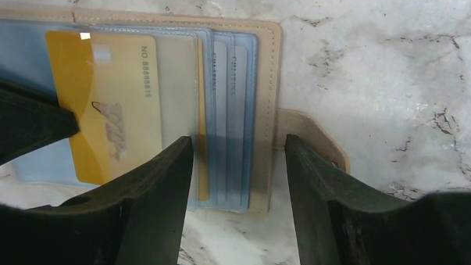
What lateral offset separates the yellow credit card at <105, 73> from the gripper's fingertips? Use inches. For the fingers to line up with the yellow credit card at <105, 73>, the hand should shift 2.5 in left.
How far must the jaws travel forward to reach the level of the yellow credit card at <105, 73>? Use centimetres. Only counting the approach direction, the yellow credit card at <105, 73> is forward of the fingertip plane by 2.5 cm.
